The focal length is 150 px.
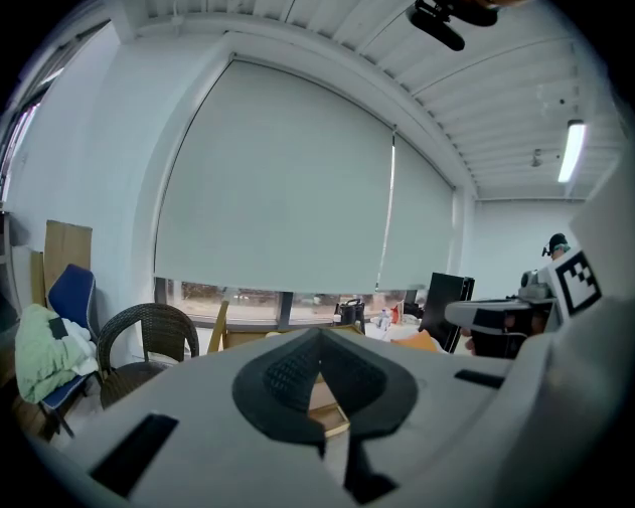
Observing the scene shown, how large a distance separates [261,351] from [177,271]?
1.047 m

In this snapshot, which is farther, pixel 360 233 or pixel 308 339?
pixel 360 233

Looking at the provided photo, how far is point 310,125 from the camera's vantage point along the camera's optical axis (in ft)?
3.186

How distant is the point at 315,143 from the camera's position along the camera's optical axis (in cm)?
100.6

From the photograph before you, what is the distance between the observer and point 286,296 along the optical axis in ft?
3.533

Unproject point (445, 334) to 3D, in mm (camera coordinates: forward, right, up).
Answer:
(1240, 1378, -872)

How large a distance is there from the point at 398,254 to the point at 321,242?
3.025ft

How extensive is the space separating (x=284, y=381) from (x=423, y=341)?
5.207 ft

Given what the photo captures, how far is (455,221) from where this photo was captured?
2.162 m

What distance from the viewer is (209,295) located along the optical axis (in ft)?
3.406

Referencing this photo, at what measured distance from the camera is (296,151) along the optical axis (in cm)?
95.5

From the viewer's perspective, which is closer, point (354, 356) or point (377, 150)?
point (354, 356)

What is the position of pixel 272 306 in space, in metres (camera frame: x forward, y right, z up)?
(1.241, -0.389, -0.451)

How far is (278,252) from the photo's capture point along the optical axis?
97.9cm

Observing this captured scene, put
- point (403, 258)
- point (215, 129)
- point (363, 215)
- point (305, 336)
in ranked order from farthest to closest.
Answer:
point (403, 258) → point (363, 215) → point (215, 129) → point (305, 336)

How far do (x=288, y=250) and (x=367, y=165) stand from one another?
1043 mm

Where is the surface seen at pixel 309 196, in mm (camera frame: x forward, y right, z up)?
(1032, -57, 405)

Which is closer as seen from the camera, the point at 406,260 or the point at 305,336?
the point at 305,336

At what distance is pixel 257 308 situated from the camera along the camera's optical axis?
119.0 cm

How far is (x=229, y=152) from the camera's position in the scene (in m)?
0.779

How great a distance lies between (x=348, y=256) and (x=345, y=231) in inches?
7.78

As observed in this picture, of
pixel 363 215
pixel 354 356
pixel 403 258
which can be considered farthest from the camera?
pixel 403 258

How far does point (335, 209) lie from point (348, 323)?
0.911 m
